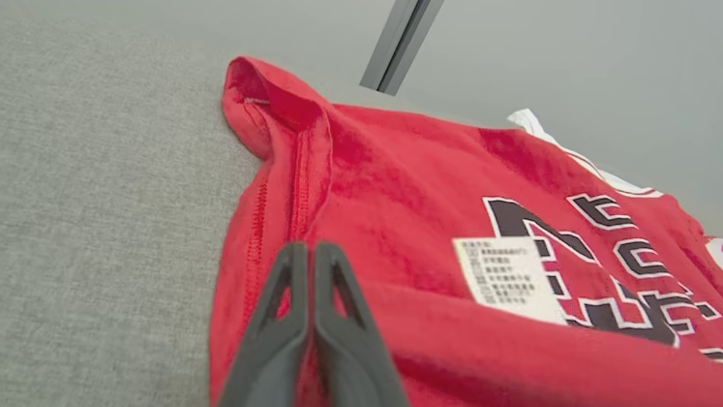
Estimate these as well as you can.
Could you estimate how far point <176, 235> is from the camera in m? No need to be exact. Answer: About 0.18 meters
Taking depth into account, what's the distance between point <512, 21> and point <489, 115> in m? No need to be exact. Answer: About 0.15 meters
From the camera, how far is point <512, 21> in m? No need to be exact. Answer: About 0.71 meters
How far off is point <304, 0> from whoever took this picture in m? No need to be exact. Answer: About 0.64 meters
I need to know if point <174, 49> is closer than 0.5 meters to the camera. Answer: Yes
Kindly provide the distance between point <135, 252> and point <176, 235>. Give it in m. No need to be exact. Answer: About 0.02 meters
